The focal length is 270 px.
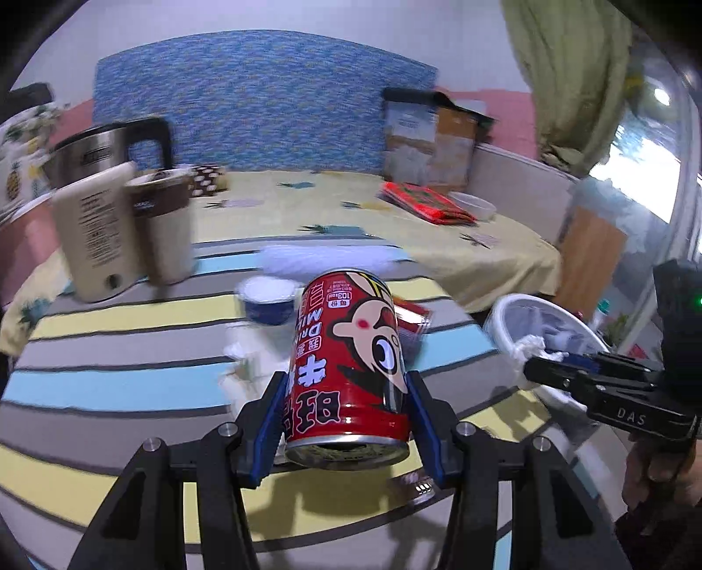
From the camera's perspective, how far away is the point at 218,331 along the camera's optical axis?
0.788 ft

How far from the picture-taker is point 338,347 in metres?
0.098

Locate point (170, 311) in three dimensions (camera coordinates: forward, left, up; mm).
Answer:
(251, 195, -5)

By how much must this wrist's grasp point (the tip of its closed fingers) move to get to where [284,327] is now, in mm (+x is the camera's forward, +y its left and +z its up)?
(70, 49, 20)

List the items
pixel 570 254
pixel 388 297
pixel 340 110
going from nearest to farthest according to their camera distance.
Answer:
pixel 388 297, pixel 570 254, pixel 340 110

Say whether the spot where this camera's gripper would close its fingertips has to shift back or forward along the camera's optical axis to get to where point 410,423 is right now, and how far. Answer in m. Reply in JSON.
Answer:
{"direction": "back", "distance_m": 0.037}

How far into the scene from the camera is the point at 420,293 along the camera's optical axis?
344mm

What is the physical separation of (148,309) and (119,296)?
0.068 metres

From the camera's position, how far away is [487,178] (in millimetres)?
1182

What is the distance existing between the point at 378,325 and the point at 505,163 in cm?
141.7

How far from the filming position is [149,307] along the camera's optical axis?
0.823ft

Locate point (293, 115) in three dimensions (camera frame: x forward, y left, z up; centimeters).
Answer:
(110.1, 28.1, 97.9)

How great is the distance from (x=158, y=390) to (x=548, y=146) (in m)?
1.469

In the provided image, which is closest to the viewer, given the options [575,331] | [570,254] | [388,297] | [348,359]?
[348,359]

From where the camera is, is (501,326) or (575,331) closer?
(501,326)

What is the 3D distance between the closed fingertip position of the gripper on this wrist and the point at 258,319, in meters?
0.097

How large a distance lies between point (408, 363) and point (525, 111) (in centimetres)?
145.0

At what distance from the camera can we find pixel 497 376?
9.34 inches

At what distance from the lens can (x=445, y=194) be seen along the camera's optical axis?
1256mm

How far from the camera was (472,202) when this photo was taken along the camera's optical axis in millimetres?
1173

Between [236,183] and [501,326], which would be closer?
[501,326]

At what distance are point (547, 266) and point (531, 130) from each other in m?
0.713

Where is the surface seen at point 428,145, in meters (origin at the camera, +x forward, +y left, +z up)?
(1.057, -0.375, 0.756)

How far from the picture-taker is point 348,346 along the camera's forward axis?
9.9 centimetres

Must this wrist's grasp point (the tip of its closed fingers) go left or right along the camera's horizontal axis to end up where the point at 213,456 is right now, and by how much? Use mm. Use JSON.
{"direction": "left", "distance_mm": 37}

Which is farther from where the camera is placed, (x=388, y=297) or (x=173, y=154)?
(x=173, y=154)

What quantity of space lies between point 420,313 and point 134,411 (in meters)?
0.253
